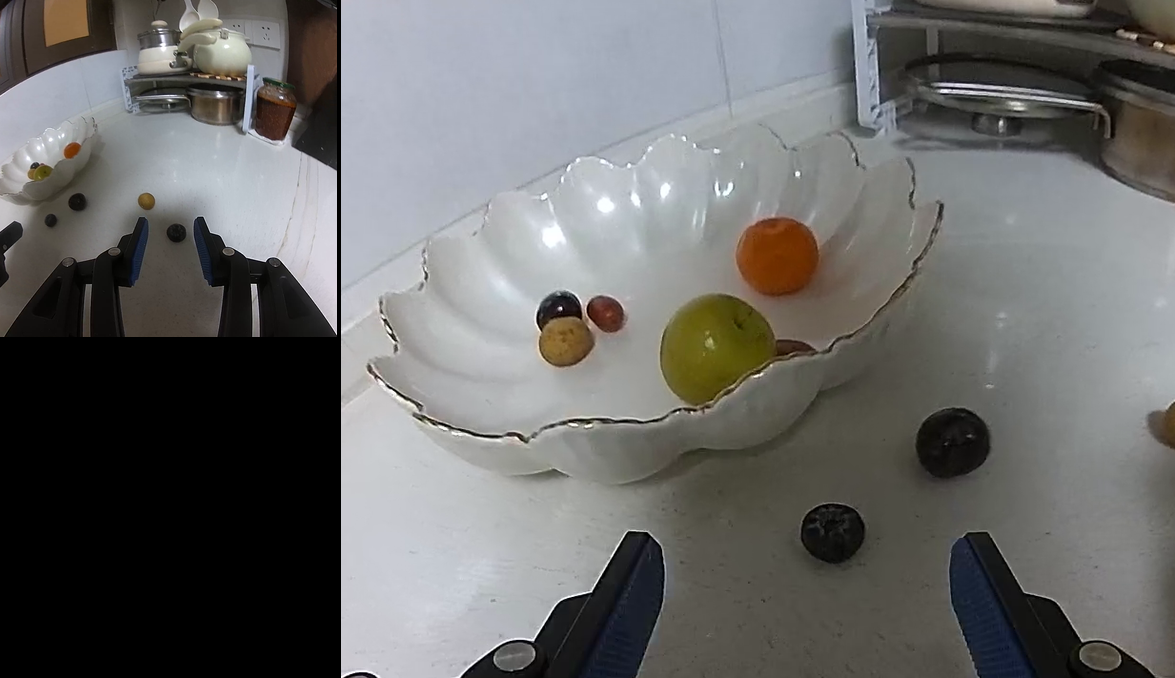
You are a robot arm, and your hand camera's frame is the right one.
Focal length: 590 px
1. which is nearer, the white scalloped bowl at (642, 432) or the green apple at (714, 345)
the white scalloped bowl
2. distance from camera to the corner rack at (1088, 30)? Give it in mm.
368 millimeters
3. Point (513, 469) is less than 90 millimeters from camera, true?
no
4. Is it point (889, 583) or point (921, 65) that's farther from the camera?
point (921, 65)
